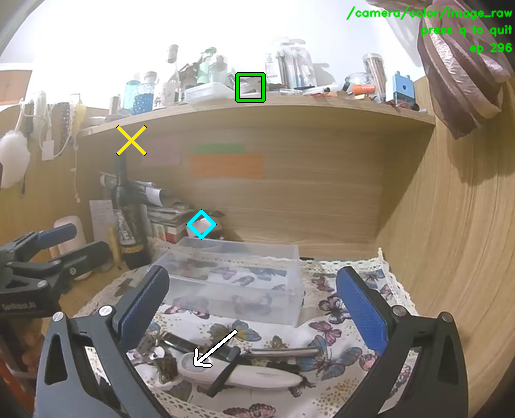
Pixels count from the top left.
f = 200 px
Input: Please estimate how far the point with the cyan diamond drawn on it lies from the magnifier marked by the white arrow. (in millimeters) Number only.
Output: 346
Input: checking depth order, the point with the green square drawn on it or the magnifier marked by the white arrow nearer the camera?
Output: magnifier marked by the white arrow
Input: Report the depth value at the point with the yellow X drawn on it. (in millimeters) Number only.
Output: 533
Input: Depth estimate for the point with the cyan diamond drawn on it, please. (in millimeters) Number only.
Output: 484
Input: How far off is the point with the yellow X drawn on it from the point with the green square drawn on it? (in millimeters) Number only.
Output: 484
